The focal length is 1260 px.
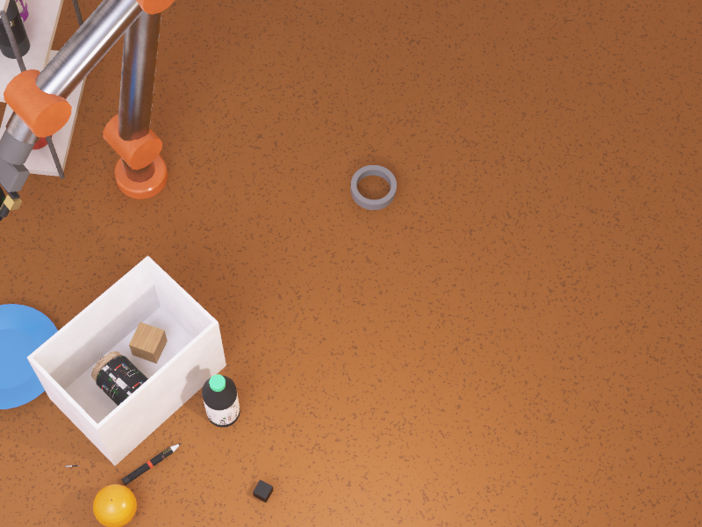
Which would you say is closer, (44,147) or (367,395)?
(367,395)

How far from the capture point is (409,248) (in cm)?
271.5

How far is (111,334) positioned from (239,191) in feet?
1.457

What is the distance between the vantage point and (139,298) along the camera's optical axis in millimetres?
2533

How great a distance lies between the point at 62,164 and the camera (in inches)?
109.06

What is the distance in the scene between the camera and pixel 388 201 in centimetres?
274.3

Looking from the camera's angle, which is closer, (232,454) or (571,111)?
(232,454)

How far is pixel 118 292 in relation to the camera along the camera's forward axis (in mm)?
2444

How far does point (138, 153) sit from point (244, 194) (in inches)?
10.80

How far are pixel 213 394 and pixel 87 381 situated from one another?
31.3 cm

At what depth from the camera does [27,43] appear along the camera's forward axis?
254.7 centimetres

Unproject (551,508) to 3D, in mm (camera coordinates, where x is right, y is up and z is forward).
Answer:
(393, -478, 2467)

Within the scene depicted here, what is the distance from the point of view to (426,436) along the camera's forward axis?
99.50 inches

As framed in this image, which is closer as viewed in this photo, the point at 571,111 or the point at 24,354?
the point at 24,354

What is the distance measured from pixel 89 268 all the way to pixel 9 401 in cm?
33.3

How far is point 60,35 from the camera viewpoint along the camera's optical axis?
2944 millimetres

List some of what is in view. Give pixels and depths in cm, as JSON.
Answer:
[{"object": "block", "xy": [262, 491], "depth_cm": 244.1}, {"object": "marker", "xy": [149, 464], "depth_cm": 247.5}]

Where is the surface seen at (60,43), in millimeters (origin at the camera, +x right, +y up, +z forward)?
(-677, 512, 2934)
